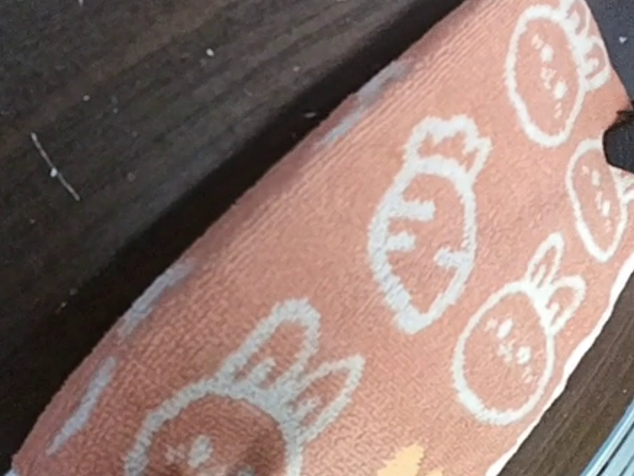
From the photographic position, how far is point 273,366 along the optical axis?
105 millimetres

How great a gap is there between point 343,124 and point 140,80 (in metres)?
0.05

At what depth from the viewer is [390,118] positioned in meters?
0.12

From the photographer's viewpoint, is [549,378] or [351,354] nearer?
[351,354]

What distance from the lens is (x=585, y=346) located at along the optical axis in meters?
0.17

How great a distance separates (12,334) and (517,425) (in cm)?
15.6

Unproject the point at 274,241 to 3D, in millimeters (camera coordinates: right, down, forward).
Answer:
(-9, 1, 105)

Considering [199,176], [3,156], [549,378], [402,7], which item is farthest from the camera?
[549,378]

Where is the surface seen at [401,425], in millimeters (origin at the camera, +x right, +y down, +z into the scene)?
(23, 51, 126)

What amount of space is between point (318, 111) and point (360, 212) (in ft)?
0.10

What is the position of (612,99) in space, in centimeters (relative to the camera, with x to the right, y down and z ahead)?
(12.3, -5.8, 17.3)

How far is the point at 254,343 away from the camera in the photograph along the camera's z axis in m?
0.10

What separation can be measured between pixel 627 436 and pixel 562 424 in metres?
0.09

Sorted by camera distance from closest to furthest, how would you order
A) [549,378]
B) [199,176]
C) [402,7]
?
1. [199,176]
2. [402,7]
3. [549,378]

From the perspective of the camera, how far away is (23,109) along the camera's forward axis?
3.59 inches

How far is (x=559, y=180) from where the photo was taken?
0.16 metres

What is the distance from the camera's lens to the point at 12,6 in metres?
0.09

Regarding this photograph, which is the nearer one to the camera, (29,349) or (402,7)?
(29,349)

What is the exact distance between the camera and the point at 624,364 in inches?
8.65

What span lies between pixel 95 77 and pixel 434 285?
0.10 metres

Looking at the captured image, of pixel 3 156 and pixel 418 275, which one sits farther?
pixel 418 275

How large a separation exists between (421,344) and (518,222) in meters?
0.05

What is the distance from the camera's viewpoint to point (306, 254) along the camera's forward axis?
108 mm
